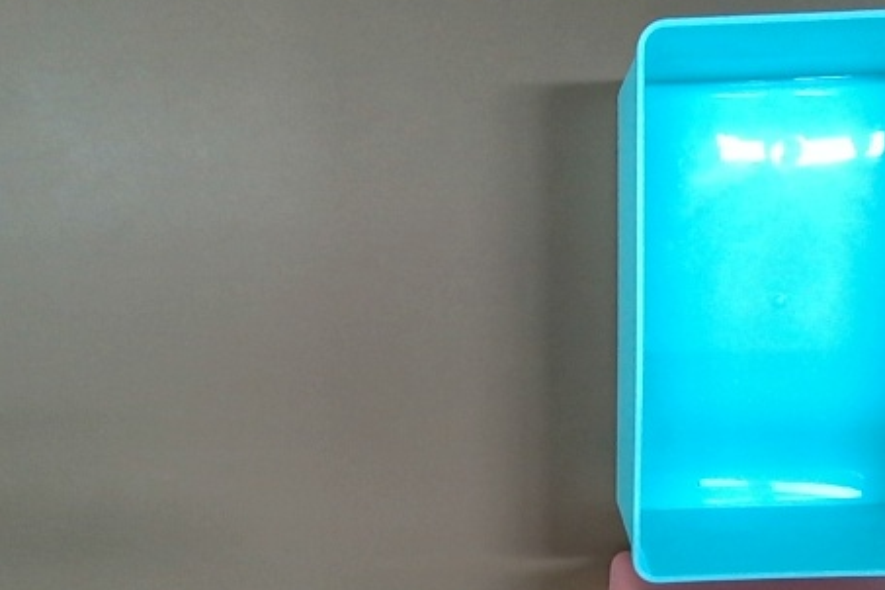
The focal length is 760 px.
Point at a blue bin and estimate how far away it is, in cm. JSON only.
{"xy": [827, 299], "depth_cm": 52.2}
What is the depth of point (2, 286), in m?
0.534
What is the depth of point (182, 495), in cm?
55.5
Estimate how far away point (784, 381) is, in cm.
53.2
